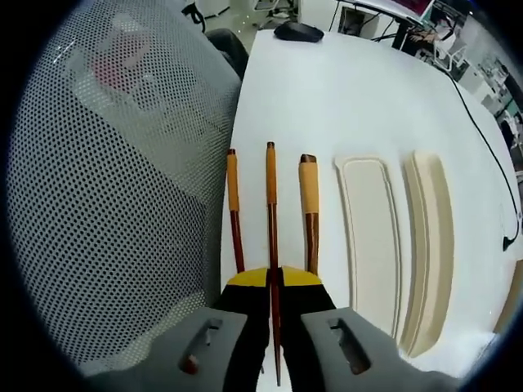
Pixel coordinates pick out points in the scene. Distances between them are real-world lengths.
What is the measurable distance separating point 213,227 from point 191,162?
0.066 meters

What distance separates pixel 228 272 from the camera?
0.135 m

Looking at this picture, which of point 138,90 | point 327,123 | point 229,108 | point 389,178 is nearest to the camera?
point 138,90

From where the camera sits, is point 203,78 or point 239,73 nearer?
point 203,78

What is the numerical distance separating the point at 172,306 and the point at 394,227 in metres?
0.214

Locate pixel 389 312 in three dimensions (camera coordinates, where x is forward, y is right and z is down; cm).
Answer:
(10.6, 11.8, 11.9)

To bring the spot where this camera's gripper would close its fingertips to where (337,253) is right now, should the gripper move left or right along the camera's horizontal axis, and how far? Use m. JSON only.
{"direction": "right", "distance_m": 0.046}

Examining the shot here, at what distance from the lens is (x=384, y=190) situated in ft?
0.471

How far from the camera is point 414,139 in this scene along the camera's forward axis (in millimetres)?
159

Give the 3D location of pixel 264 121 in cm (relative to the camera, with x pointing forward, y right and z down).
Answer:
(17.8, -0.5, -7.7)

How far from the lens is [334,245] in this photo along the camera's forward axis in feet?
0.442

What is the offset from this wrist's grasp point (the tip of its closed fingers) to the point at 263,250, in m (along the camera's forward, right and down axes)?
(0.011, -0.017, -0.006)

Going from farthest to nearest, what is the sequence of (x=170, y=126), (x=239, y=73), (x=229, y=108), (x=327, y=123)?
1. (x=239, y=73)
2. (x=229, y=108)
3. (x=327, y=123)
4. (x=170, y=126)

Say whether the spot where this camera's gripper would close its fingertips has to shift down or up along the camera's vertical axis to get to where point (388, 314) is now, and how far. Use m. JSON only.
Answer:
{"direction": "down", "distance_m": 0.065}

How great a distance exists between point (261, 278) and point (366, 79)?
29.1 cm

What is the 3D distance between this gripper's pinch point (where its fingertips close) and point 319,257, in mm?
30

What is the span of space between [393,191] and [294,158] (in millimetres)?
108

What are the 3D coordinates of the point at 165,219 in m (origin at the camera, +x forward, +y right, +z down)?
(0.119, -0.083, 0.022)

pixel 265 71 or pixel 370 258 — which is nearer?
pixel 370 258

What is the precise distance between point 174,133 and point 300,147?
0.389 feet

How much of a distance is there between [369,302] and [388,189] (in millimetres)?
110

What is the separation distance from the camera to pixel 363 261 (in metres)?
0.127

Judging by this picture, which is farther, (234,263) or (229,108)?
(229,108)

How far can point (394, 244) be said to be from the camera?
127 millimetres

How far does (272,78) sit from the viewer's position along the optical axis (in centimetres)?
20.2

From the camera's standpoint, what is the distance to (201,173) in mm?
157

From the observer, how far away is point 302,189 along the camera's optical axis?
150mm
